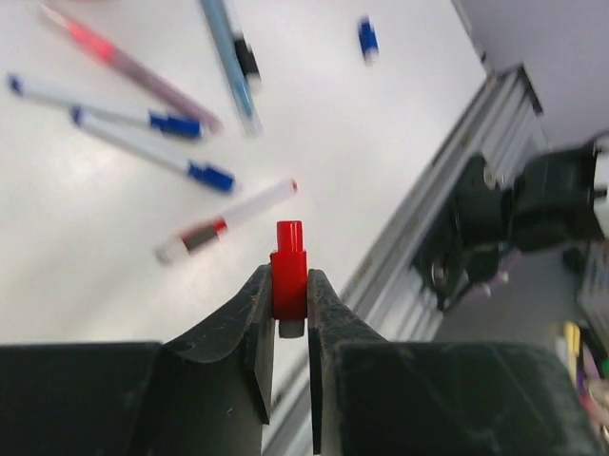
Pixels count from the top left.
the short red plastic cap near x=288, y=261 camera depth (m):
0.13
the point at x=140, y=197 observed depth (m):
0.24
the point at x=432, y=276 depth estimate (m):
0.40
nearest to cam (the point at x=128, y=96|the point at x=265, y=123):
point at x=128, y=96
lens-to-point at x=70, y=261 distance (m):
0.21
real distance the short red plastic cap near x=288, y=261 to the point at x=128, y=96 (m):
0.18
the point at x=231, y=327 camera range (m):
0.09
